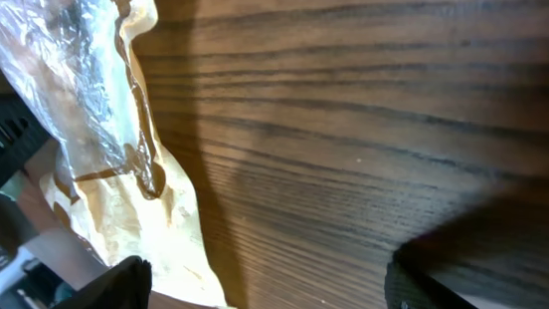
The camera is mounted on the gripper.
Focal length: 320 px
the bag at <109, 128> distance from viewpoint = 123 millimeters
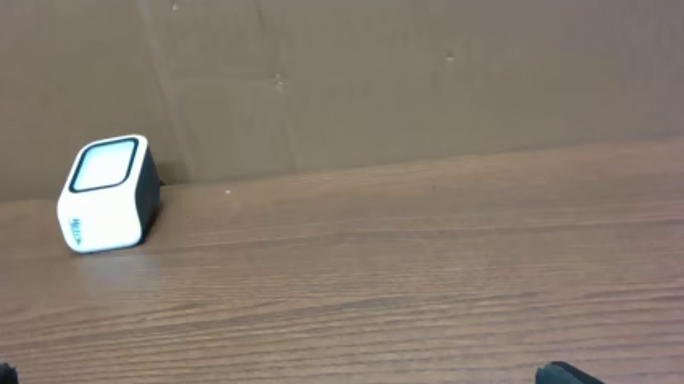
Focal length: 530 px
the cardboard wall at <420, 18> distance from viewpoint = 565 millimeters
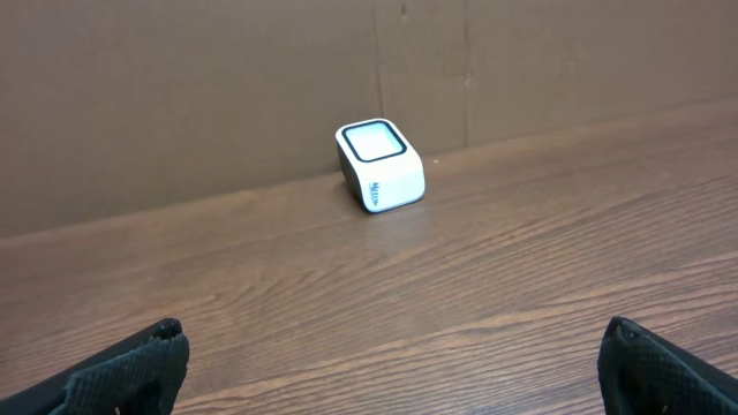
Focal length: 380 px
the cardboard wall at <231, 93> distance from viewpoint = 554 millimeters
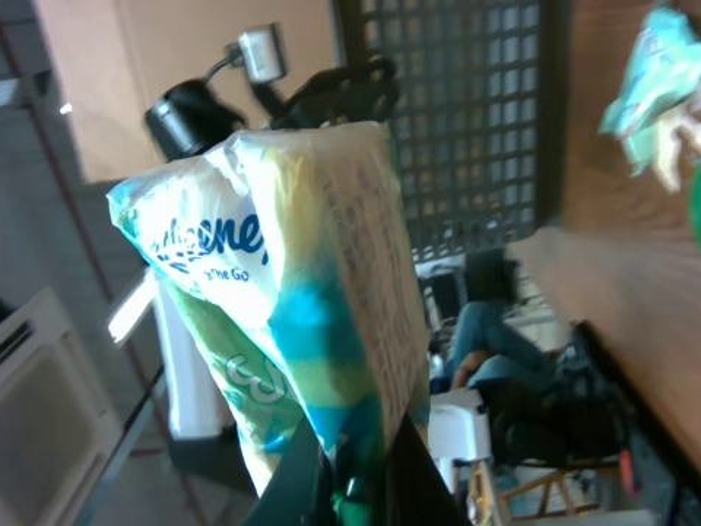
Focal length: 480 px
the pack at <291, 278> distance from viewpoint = 69 millimeters
